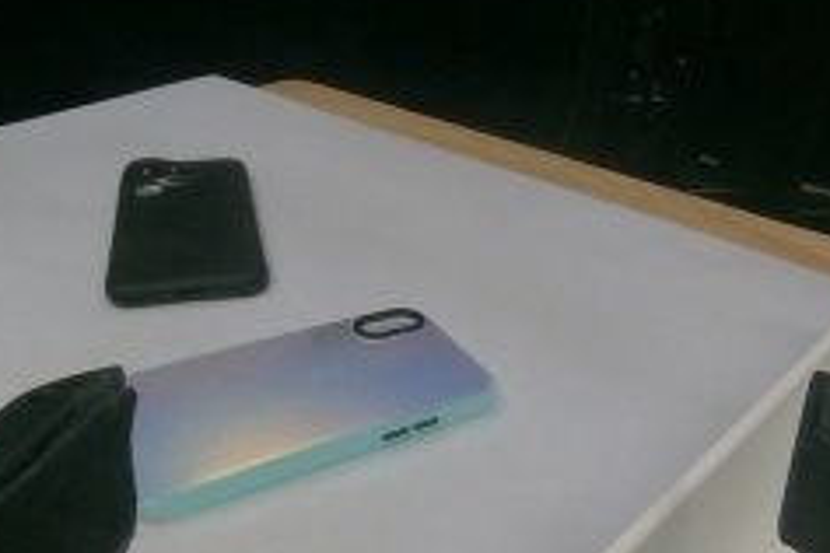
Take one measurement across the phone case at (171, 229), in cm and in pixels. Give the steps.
True size ≈ 7.5 cm
Opposite edges: (115, 235), (258, 221)
Size in the image = √((258 - 115)² + (235 - 221)²) = 144 px
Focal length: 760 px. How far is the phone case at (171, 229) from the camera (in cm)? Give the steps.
Distance from the camera = focal length · true size / size in the image = 760 · 7.5 / 144 = 39.6 cm
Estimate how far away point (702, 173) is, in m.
2.013
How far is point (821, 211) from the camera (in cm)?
179.8
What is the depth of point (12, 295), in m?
0.368
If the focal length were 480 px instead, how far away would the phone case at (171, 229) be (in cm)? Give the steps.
Distance from the camera = focal length · true size / size in the image = 480 · 7.5 / 144 = 25.0 cm
